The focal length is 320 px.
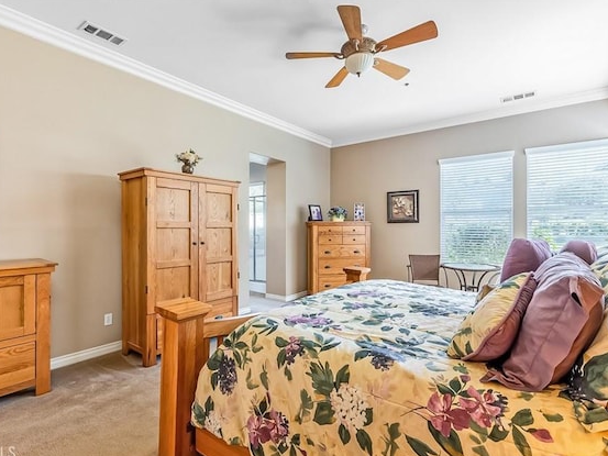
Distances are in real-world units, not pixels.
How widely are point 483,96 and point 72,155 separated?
4494 millimetres

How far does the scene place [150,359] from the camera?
109 inches

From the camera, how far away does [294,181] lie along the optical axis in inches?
210

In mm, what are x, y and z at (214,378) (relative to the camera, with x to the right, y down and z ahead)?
(-397, 671, 1438)

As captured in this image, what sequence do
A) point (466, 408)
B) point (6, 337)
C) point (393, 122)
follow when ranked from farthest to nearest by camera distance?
point (393, 122), point (6, 337), point (466, 408)

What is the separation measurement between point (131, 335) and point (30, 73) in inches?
93.4

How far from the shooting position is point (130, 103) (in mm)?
3231

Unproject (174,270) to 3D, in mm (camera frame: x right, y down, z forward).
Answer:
(-1217, 402, 3026)

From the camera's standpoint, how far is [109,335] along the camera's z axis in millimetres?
3087

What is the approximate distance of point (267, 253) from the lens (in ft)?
18.1

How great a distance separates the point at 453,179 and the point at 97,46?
15.2 ft

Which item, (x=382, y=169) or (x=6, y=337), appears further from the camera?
(x=382, y=169)

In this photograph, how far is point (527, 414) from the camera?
34.9 inches

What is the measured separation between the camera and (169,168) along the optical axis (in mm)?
3569

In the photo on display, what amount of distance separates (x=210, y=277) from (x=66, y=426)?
1642mm

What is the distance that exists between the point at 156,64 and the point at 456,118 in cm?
398

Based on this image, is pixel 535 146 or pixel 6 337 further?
pixel 535 146

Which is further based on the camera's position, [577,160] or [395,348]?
[577,160]

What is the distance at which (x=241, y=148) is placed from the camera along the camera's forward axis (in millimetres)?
4399

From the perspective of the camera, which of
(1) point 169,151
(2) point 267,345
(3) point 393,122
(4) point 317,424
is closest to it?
(4) point 317,424

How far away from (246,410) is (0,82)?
3.03m

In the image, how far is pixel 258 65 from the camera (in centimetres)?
319

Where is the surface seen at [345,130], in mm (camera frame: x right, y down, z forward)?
(692, -1623, 5359)
